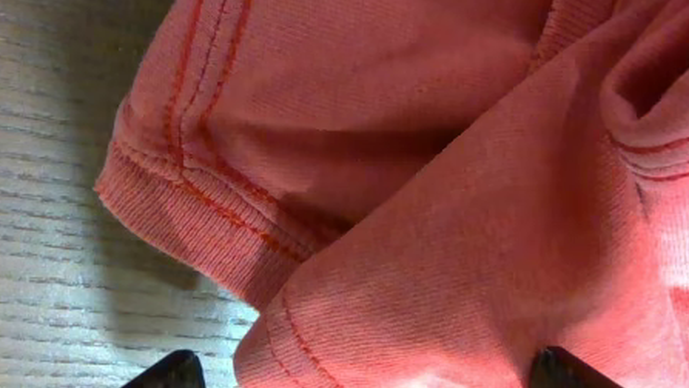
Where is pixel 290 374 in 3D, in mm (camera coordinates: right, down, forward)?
(-10, 34, 94)

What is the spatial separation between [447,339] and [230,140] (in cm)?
5.4

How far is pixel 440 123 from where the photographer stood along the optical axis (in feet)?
0.32

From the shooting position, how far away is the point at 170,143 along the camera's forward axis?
0.09 meters

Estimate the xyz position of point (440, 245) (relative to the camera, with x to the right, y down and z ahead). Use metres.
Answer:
(0.017, 0.009, 0.087)

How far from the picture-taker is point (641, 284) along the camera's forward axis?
0.289 ft

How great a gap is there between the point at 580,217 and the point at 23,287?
110mm

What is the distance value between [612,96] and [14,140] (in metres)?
0.11

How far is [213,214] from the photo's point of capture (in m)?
0.10

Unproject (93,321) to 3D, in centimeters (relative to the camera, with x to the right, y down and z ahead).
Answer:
(-5.4, 2.7, 11.0)

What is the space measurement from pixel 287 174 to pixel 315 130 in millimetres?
10

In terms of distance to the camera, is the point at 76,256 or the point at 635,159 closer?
the point at 635,159

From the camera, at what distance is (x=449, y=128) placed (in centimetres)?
9.9

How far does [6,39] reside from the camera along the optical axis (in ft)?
0.30

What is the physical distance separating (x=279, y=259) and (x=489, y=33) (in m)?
0.06

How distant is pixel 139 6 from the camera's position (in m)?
0.09

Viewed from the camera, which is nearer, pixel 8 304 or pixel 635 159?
pixel 635 159

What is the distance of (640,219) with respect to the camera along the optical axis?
85 mm

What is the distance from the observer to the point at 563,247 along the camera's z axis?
0.287 feet

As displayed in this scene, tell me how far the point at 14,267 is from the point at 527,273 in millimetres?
101
